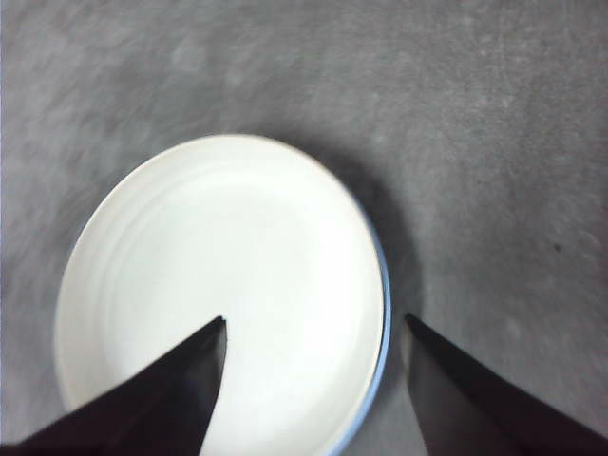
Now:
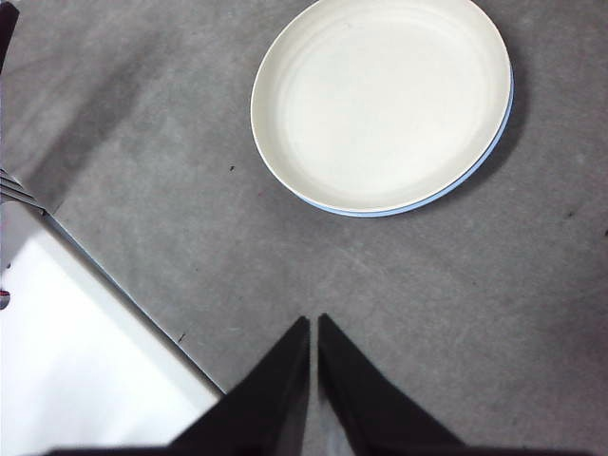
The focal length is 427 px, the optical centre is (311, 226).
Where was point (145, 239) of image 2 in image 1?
out of view
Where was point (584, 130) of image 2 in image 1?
[504, 286]
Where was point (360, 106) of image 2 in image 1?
[209, 310]
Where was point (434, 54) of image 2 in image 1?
[279, 216]
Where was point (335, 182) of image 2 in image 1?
hidden
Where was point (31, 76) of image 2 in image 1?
out of view
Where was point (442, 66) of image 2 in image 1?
[292, 232]
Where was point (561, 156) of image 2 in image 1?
[486, 333]
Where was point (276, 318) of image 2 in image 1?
out of view
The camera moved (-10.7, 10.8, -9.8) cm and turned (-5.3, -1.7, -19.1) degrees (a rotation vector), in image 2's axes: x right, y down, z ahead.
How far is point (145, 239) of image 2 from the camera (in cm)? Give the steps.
Match in image 1: out of view, so can't triangulate
Depth ≈ 41.2 cm
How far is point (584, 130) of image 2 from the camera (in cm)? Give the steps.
Match in image 1: (504, 286)
Lens distortion: small
Without the rotation = (504, 286) rotated by (5.3, 1.7, 19.1) degrees = (492, 309)
Disparity in y = 309 - 130 = 179 px
Pixels from centre = 309 - 226 = 83 px
Depth = (focal length × move down - pixels from centre × move ahead) / disparity = (427 × 10.8 - 83 × (-9.8)) / 179 = (4611.6 - (-813.4)) / 179 = 5425 / 179 = 30.3 cm
